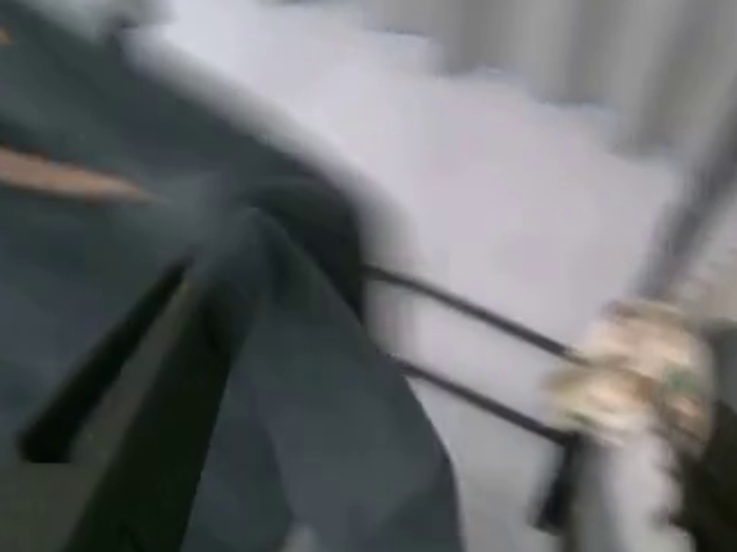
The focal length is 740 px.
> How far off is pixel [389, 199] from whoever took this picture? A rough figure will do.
1.4 meters.
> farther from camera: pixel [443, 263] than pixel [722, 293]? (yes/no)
Yes.
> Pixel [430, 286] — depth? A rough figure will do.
1.3 meters.
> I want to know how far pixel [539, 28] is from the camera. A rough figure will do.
1.4 meters.
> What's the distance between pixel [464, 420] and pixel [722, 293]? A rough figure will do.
0.5 meters.
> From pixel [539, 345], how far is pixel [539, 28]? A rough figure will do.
0.6 meters.
